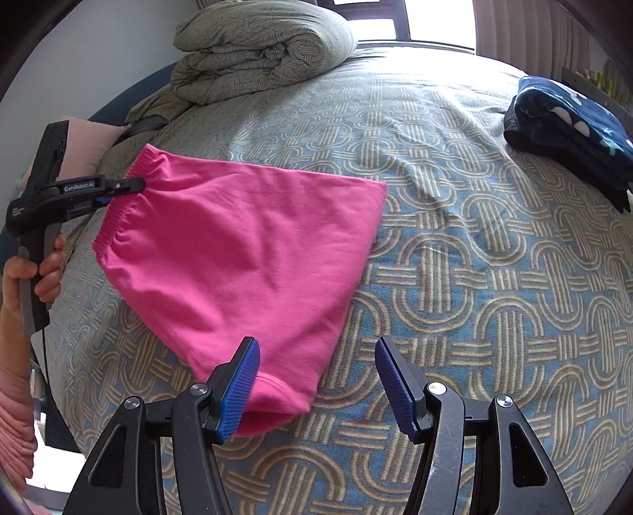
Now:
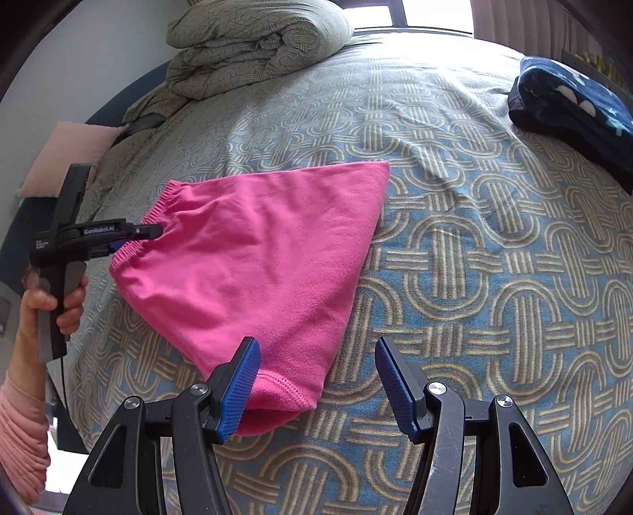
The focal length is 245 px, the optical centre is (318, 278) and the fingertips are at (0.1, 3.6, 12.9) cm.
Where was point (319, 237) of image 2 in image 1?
[318, 250]
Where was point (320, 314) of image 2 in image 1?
[318, 324]
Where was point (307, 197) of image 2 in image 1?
[304, 205]
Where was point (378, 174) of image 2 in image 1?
[377, 194]
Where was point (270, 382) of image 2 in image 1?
[269, 386]
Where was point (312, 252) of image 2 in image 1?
[312, 264]
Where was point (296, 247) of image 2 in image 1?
[295, 257]
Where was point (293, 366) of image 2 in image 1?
[291, 371]
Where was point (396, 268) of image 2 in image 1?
[386, 283]
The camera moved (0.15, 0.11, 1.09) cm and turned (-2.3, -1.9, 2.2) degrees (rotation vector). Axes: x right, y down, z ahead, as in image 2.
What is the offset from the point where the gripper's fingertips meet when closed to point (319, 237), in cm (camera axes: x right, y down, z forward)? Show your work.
In image 1: (318, 250)
Lens distortion: small
Without the rotation = (318, 250) rotated by (2.3, 1.9, -2.2) degrees = (325, 240)
Disparity in x = 325 − 319 = 6 px, too small to triangulate
Estimated depth ≈ 16.3 cm
Right of the camera = (x − centre x) × depth / focal length = (319 − 318) × 16.3 / 245 = 0.1 cm
Down from the camera = (y − centre y) × depth / focal length = (237 − 278) × 16.3 / 245 = -2.7 cm
From the fingertips = (right, down, depth) − fingertips = (0.1, -2.7, 16.3) − (0.1, 3.6, 12.9) = (0.0, -6.3, 3.4) cm
Between the fingers? no
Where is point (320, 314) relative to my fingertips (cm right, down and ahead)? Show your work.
In image 1: (318, 324)
Lens distortion: small
Without the rotation = (318, 324) rotated by (2.3, 1.9, -2.2) degrees = (328, 314)
Disparity in x = 328 − 320 = 8 px, too small to triangulate
Estimated depth ≈ 13.7 cm
Right of the camera = (x − centre x) × depth / focal length = (320 − 318) × 13.7 / 245 = 0.1 cm
Down from the camera = (y − centre y) × depth / focal length = (314 − 278) × 13.7 / 245 = 2.0 cm
From the fingertips = (right, down, depth) − fingertips = (0.1, 2.0, 13.7) − (0.1, 3.6, 12.9) = (0.0, -1.6, 0.8) cm
Between the fingers? maybe
